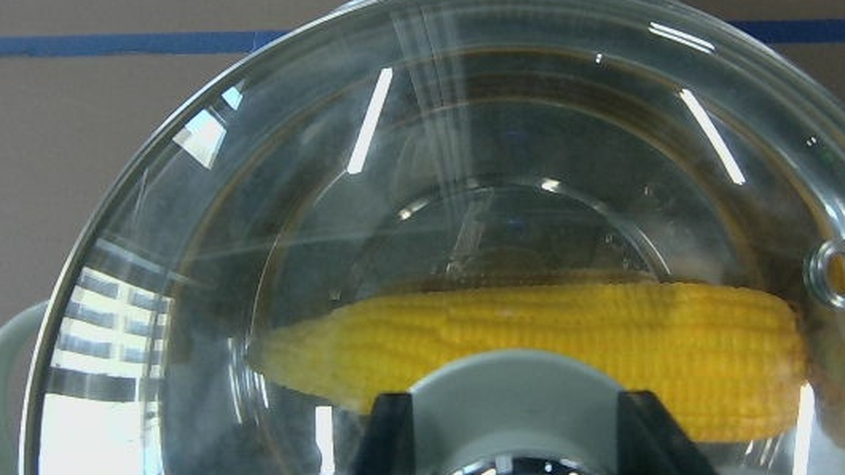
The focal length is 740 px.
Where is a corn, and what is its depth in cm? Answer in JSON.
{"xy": [716, 349], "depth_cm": 22.3}
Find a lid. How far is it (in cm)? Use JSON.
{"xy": [499, 155], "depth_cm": 24.9}
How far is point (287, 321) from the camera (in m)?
0.246
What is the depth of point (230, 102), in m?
0.201
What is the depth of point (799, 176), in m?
0.203
